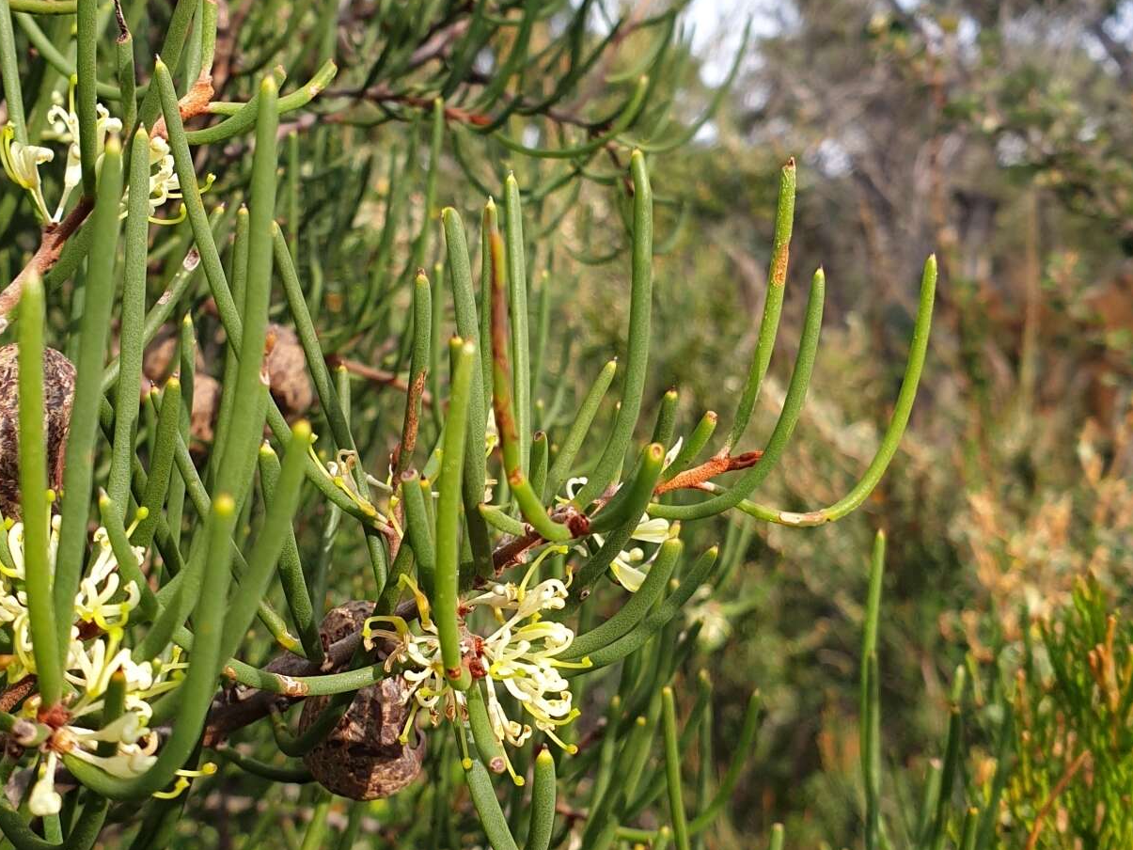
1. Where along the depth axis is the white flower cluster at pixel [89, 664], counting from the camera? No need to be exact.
7 inches, roughly.
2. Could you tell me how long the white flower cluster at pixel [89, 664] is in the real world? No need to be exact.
Looks like 1 inch.
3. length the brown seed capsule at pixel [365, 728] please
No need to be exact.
About 1 inch, I think.
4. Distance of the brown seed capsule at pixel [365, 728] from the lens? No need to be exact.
Roughly 8 inches.
